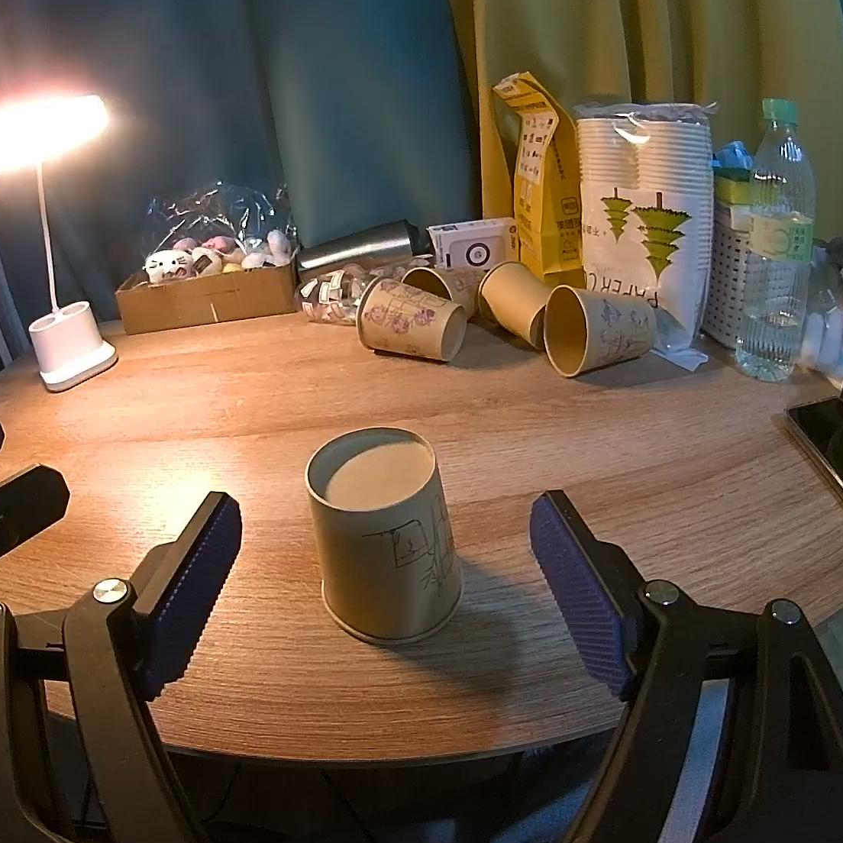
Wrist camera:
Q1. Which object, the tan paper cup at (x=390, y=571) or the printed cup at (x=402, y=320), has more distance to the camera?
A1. the printed cup

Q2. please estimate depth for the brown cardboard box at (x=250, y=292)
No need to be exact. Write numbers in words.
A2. fifty-eight centimetres

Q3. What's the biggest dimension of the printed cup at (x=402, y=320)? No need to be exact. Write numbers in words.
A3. ten centimetres

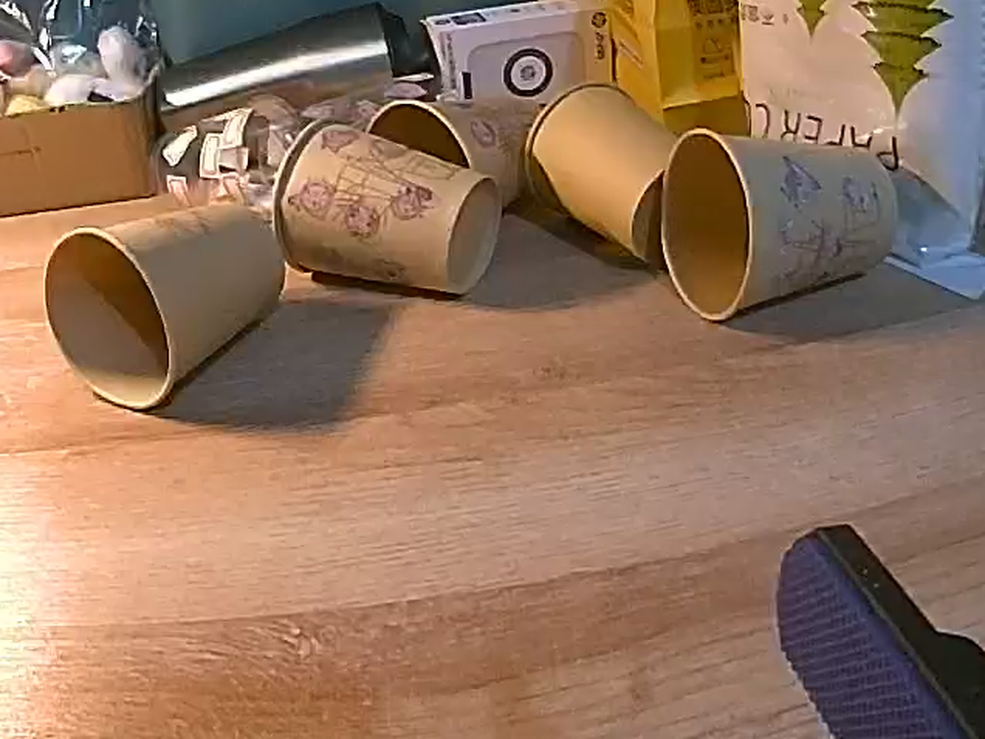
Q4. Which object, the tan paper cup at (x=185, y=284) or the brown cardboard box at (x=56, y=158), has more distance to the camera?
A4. the brown cardboard box

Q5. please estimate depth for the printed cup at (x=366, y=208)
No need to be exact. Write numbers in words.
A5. forty-one centimetres

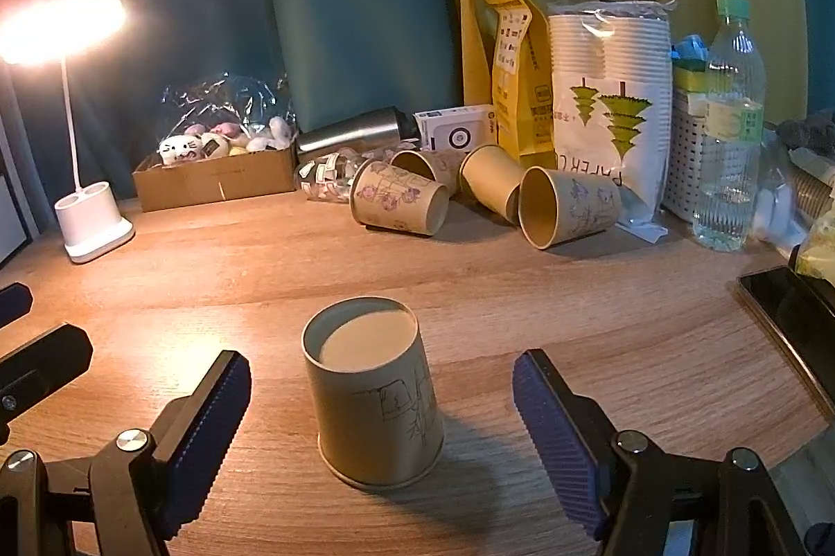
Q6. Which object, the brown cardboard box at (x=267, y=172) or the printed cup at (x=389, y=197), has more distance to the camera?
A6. the brown cardboard box

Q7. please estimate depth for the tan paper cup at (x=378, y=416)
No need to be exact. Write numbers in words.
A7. eighteen centimetres

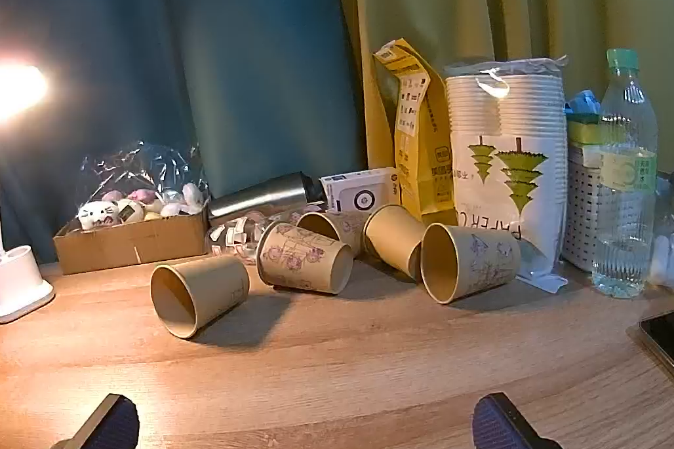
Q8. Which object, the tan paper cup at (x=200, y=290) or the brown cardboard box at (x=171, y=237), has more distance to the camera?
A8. the brown cardboard box

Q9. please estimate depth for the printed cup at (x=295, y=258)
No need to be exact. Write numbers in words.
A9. forty-one centimetres

